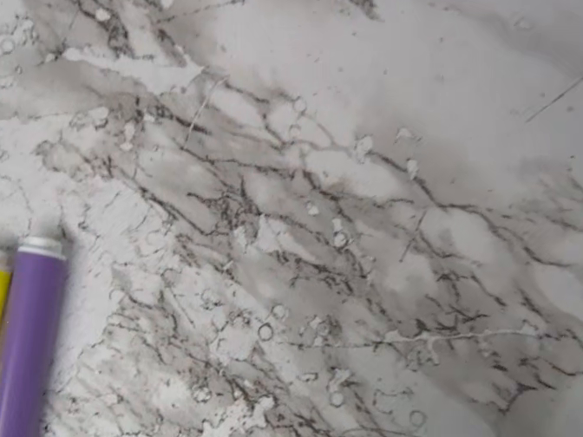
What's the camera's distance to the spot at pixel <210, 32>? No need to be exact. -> 22 cm
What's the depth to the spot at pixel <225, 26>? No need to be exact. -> 22 cm
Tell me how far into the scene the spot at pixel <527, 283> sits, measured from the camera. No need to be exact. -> 21 cm
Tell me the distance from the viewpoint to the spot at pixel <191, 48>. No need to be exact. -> 22 cm
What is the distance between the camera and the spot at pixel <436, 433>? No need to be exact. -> 20 cm
